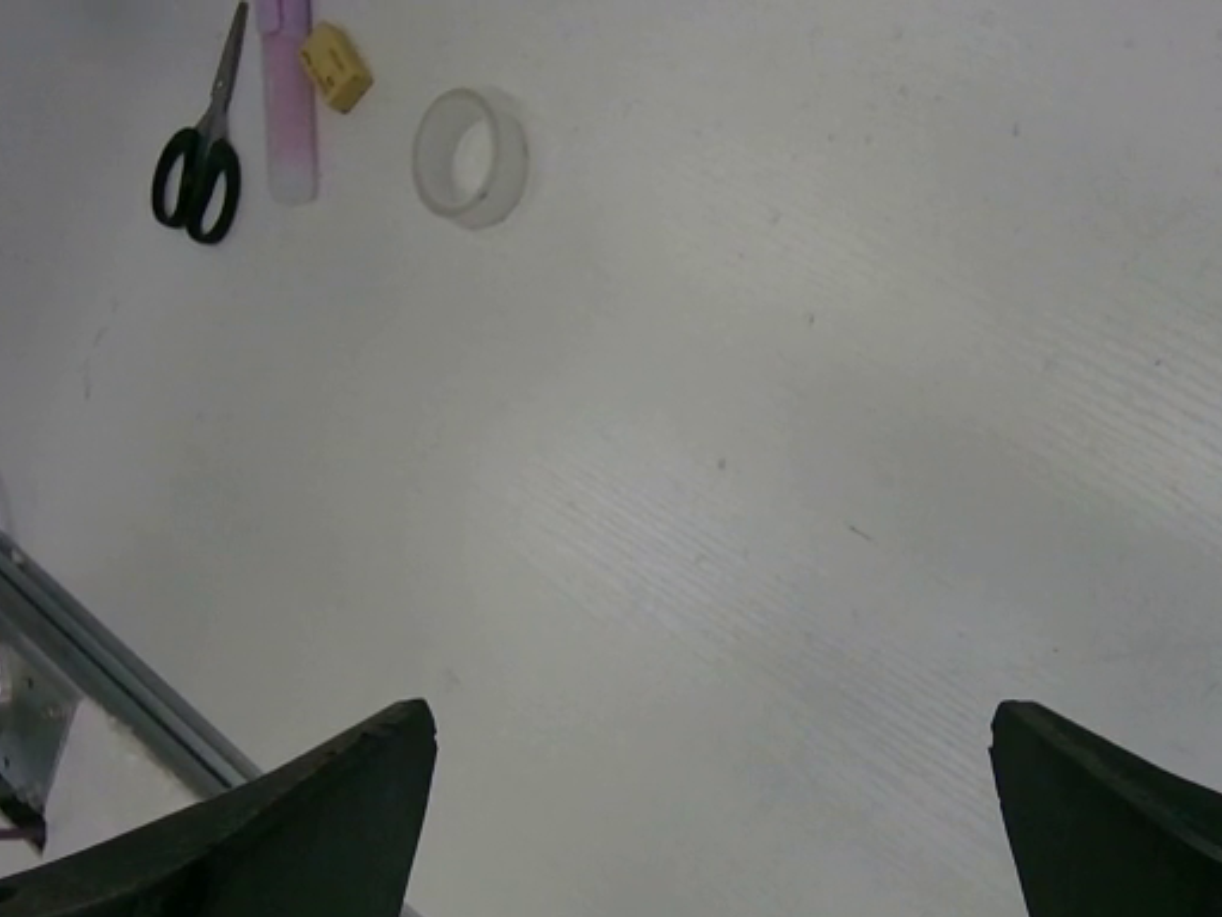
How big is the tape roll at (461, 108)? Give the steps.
Physical size ~ 5.6 cm
Edge pixels: (470, 89), (470, 228)
Size in the image = 228 - 89 = 139 px
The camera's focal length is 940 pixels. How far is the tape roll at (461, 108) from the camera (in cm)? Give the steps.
Depth = focal length * physical size / size in the image = 940 * 5.6 / 139 = 37.9 cm
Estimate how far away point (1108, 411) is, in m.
0.312
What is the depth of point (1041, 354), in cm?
32.0
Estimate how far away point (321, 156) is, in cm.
44.7
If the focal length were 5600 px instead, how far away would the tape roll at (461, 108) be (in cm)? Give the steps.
Depth = focal length * physical size / size in the image = 5600 * 5.6 / 139 = 225.6 cm
